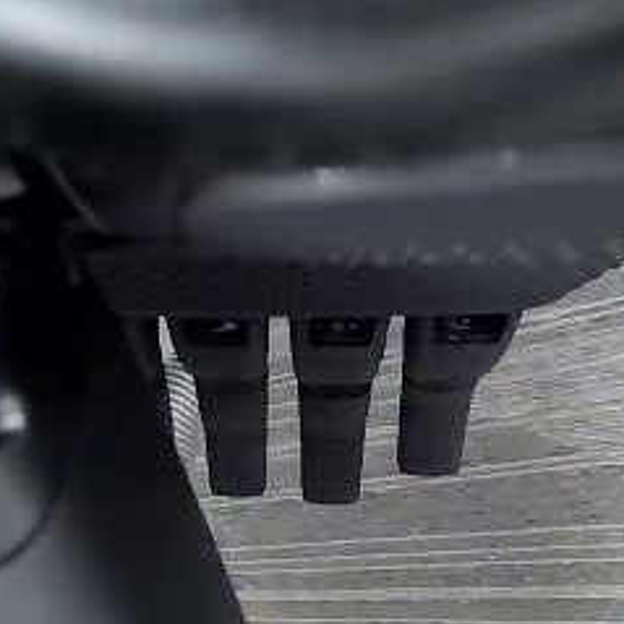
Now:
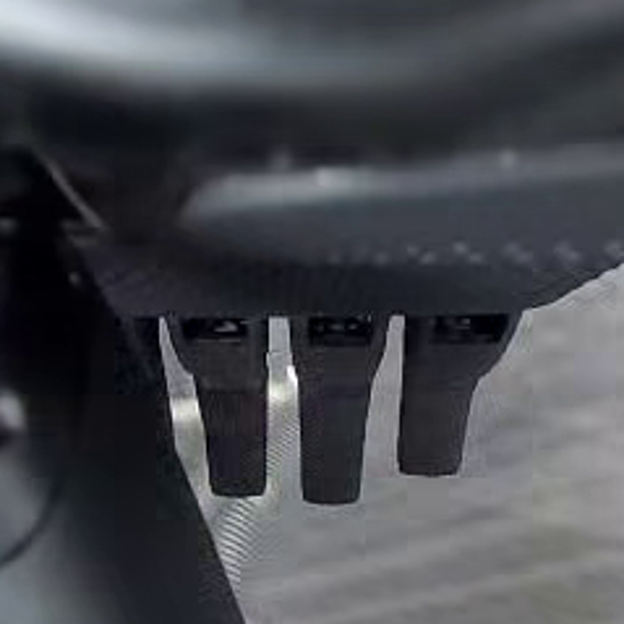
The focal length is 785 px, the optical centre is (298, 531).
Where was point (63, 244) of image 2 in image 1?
on the gripper
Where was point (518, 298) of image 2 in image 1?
on the gripper
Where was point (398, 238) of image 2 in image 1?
on the gripper
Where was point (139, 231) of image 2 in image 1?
on the gripper
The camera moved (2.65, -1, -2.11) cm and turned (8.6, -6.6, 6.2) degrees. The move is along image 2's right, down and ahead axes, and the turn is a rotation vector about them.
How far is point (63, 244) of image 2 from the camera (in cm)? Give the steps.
Match in image 1: it moves with the camera, so can't triangulate
Depth ~ 5.7 cm
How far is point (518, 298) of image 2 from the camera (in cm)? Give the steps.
Match in image 1: it moves with the camera, so can't triangulate
Depth ~ 8.1 cm
